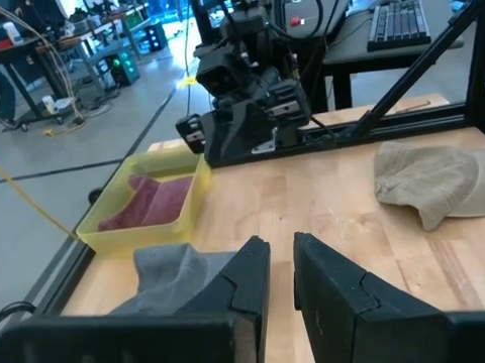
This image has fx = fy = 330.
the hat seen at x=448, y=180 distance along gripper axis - 33.7 centimetres
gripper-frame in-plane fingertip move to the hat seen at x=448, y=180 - right: 27.2 centimetres, down: 9.6 centimetres
